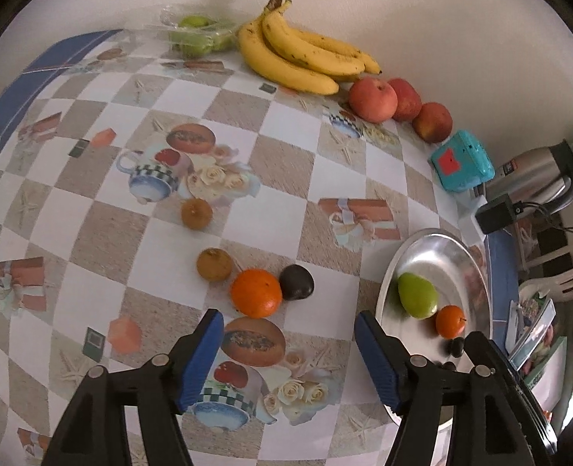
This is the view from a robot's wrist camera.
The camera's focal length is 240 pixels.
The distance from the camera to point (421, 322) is 8.9 in.
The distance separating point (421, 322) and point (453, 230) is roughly 6.5 in.
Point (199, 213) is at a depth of 6.9 in.
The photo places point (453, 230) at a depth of 11.9 in.
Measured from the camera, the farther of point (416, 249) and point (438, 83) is point (438, 83).
